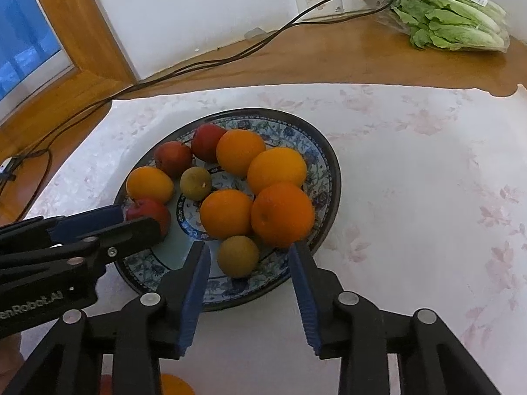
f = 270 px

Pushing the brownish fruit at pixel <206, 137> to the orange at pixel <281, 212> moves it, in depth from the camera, closer
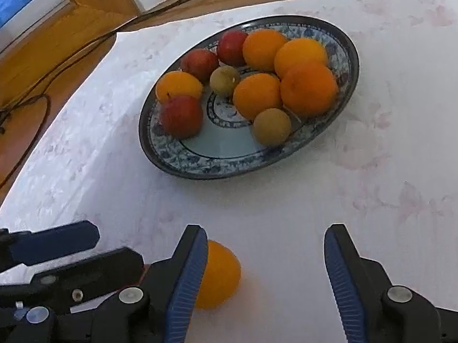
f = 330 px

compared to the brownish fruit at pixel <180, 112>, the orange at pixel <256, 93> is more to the right in this shot.
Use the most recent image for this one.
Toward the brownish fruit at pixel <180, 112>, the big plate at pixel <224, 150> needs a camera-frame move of 3.2 centimetres left, 2.7 centimetres up and 0.2 centimetres forward.
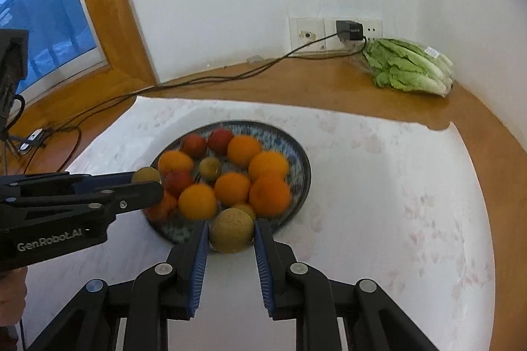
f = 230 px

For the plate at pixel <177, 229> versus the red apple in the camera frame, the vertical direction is down.
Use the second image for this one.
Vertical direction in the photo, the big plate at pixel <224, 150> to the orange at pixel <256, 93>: up.
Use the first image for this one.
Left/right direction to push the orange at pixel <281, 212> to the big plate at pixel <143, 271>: left.
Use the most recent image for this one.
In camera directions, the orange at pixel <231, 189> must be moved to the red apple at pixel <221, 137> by 1.2 centimetres left, 5.2 centimetres up and 5.3 centimetres forward.
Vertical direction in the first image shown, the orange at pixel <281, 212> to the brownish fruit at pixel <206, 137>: up.
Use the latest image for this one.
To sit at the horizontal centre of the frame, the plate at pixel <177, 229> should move right.
